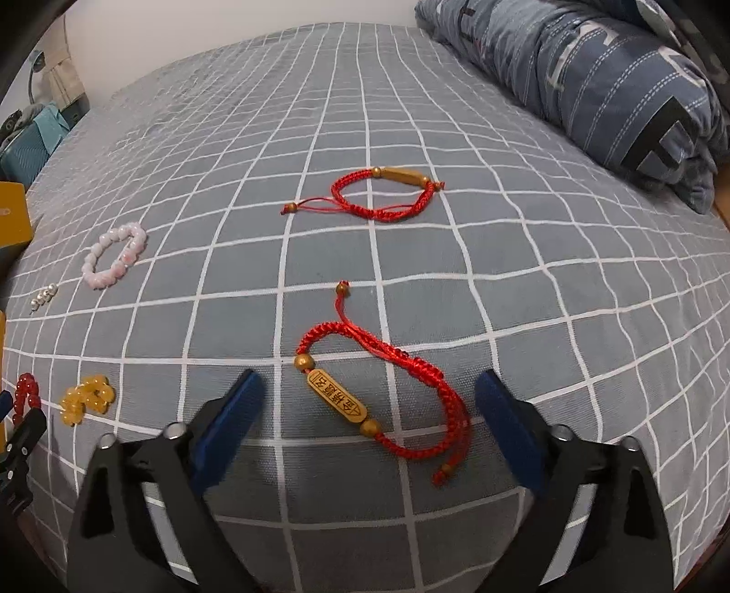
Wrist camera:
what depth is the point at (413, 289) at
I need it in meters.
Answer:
0.136 meters
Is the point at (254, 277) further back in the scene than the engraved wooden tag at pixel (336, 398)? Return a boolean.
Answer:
true
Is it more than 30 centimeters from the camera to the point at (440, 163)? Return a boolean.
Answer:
false
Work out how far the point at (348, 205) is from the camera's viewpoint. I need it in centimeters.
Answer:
16.2 centimeters
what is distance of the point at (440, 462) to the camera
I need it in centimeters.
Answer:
9.6 centimeters
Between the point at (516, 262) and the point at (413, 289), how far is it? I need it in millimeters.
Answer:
64 millimeters
